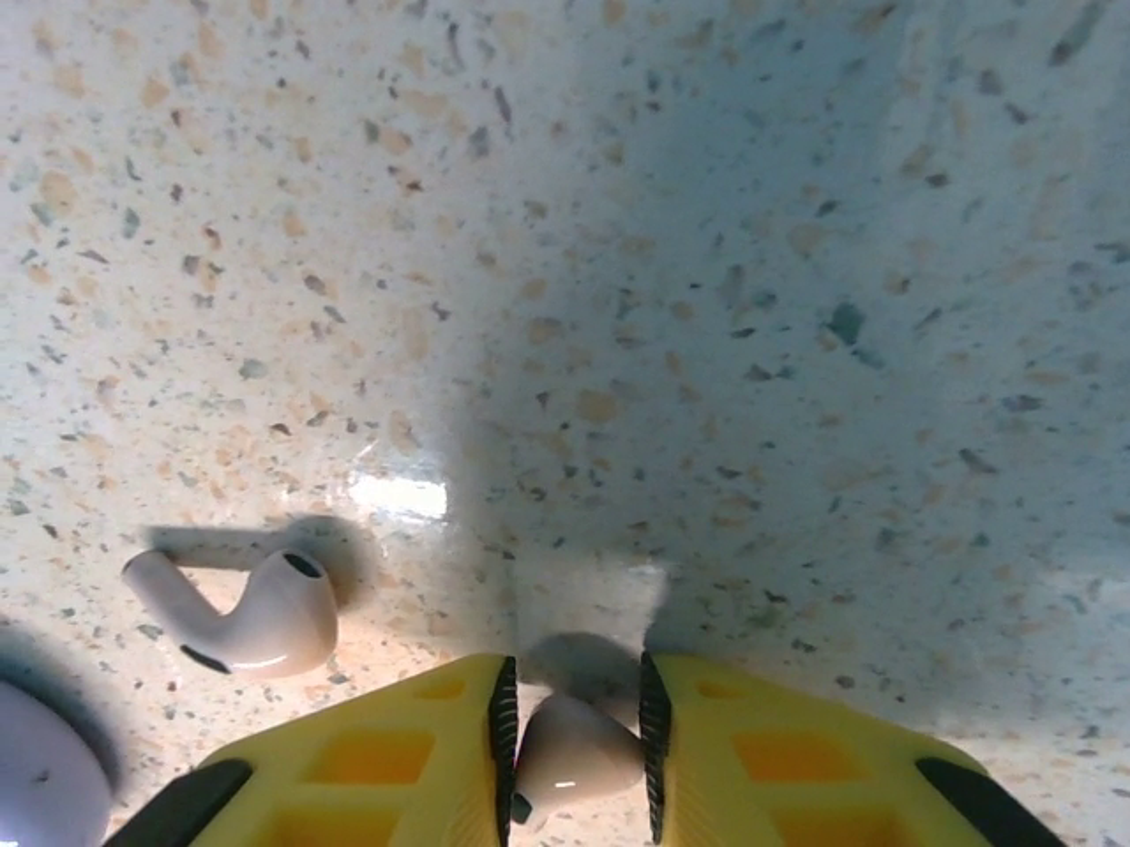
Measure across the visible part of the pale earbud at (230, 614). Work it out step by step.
Real span ≈ 2.5 cm
Endpoints: (152, 614), (336, 614)
Span in pixels = 336 − 152 = 184 px
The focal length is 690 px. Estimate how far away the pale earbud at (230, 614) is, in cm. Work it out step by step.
Distance from the camera = focal length × real span / span in pixels = 690 × 2.5 / 184 = 9.4 cm
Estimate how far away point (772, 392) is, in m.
0.073
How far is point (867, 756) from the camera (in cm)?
6.2
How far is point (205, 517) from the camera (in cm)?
9.6
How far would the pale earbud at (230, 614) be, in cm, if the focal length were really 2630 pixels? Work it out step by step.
Distance from the camera = focal length × real span / span in pixels = 2630 × 2.5 / 184 = 35.7 cm
